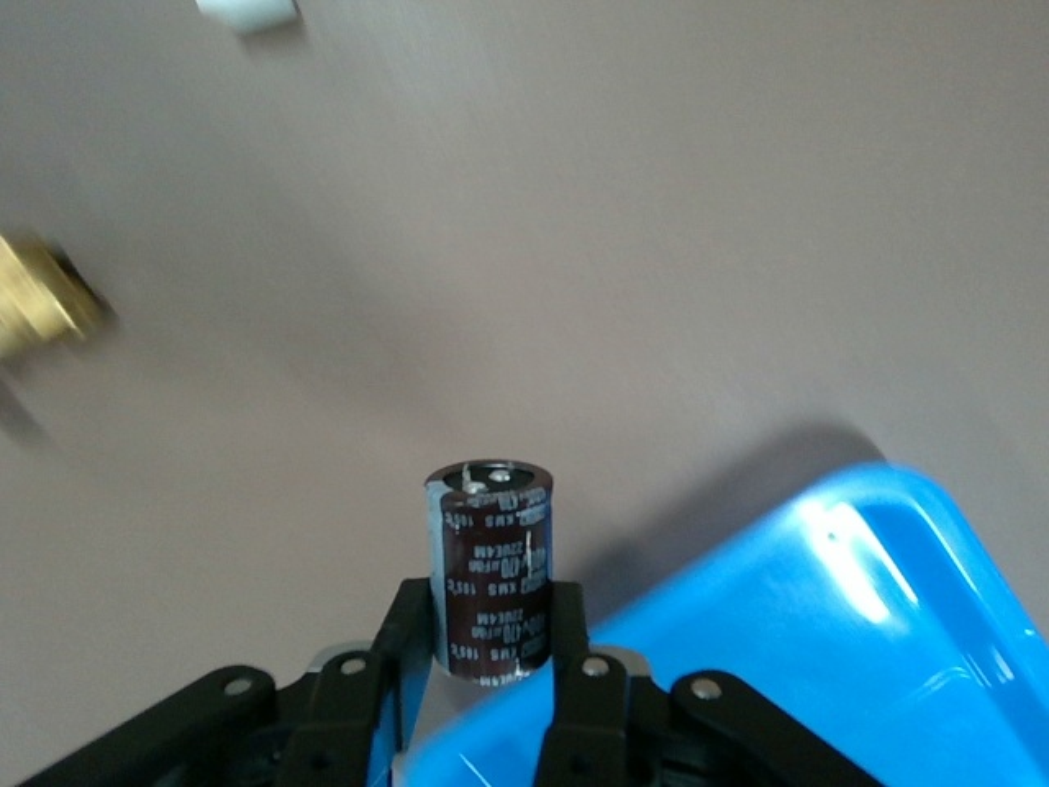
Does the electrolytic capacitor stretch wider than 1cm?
Yes

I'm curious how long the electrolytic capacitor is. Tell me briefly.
Around 5.3cm, longest side.

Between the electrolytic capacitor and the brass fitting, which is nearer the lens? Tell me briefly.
Pretty sure it's the electrolytic capacitor.

